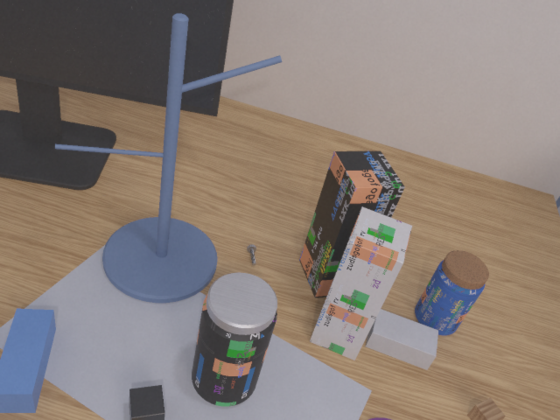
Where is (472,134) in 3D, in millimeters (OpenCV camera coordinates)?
(381, -150, 1077)

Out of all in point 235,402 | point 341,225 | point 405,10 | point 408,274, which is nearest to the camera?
point 235,402

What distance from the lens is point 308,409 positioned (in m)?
0.646

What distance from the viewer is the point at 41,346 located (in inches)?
23.53

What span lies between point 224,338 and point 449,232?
552 millimetres

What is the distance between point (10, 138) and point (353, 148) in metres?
0.626

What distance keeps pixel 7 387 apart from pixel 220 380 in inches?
8.51

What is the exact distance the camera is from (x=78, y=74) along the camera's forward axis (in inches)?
31.80

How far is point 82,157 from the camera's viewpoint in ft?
2.944

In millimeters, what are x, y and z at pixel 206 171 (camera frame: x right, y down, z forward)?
(-128, -68, 951)

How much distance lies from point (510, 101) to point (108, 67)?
2.358 ft

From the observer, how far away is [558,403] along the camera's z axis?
724 mm

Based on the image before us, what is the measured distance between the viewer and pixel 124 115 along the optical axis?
1028mm

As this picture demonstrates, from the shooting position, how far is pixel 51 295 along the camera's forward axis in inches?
27.34

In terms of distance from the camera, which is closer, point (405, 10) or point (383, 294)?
point (383, 294)

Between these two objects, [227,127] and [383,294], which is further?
[227,127]

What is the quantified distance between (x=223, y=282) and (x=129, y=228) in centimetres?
27.8

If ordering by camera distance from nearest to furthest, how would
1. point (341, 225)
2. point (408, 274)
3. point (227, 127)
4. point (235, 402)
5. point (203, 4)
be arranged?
point (235, 402) < point (341, 225) < point (203, 4) < point (408, 274) < point (227, 127)

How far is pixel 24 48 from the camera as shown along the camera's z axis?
783 millimetres

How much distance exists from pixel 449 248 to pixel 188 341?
18.88 inches

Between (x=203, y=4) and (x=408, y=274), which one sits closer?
(x=203, y=4)

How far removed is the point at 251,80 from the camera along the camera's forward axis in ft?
3.655

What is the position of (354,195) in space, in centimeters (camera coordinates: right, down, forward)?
(9.0, -1.7, 65.5)
